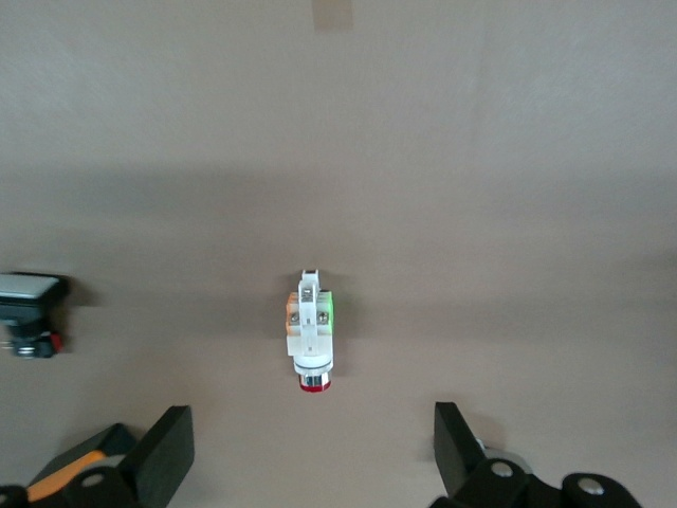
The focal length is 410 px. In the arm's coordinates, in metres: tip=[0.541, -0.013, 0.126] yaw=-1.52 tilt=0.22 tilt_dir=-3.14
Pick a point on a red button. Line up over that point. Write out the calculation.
Red button: pixel (310, 339)
Going straight down, the gripper lands at: (327, 299)
Gap right in the picture ≈ -0.011 m
Gap up in the picture ≈ -0.023 m
Picture right, in the arm's axes = (cos(yaw), sin(yaw)) = (cos(-1.52), sin(-1.52)) = (0.051, -0.999)
Picture up, in the arm's axes = (-sin(yaw), cos(yaw)) = (0.999, 0.051)
Move = gap right × picture right + gap up × picture up = -0.011 × (0.051, -0.999) + (-0.023) × (0.999, 0.051) = (-0.024, 0.010) m
Goal = tip + move = (0.541, -0.013) + (-0.024, 0.010) = (0.517, -0.003) m
Distance to move = √((-0.024)² + 0.010²) = 0.026 m
Already lined up (within 0.02 m)? 0.026 ≥ 0.02, so no
